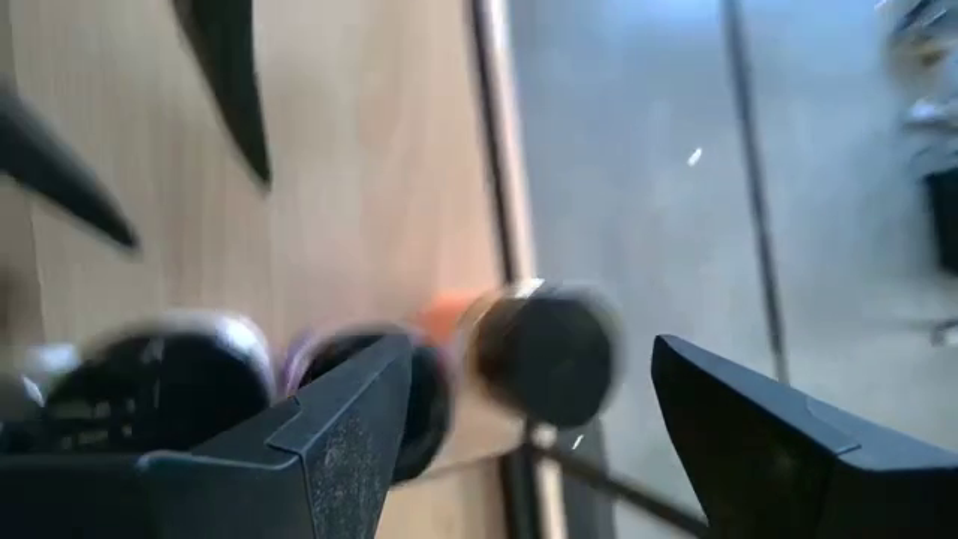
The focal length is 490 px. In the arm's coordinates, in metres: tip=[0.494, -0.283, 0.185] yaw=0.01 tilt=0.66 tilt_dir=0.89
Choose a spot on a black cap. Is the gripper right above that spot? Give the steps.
Black cap: at (544, 343)
Going straight down, the gripper lands at: (382, 342)
Offset right in the image ≈ 0.022 m
Offset up in the image ≈ 0.002 m
Image right, in the arm's axes = (cos(yaw), sin(yaw)) = (cos(0.01), sin(0.01)) = (1.000, 0.010)
Image up, in the arm's axes = (-sin(yaw), cos(yaw)) = (-0.010, 1.000)
Move = offset right · image right + offset up · image up = 0.022 · (1.000, 0.010) + 0.002 · (-0.010, 1.000) = (0.022, 0.002) m
New position = tip + move = (0.494, -0.283) + (0.022, 0.002) = (0.516, -0.281) m
Distance to move = √(0.022² + 0.002²) = 0.022 m
Lined up (within 0.02 m)? 0.022 ≥ 0.02, so no
